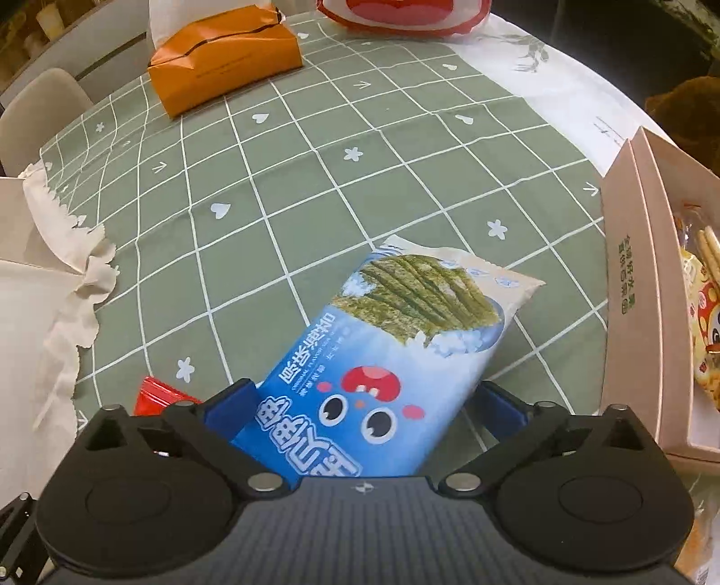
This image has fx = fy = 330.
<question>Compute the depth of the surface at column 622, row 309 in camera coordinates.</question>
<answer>5.8 inches.</answer>
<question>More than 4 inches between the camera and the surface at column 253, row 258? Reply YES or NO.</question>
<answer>YES.</answer>
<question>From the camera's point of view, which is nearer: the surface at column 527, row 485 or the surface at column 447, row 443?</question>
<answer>The surface at column 527, row 485.</answer>
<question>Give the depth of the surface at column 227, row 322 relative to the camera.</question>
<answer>7.0 inches.</answer>
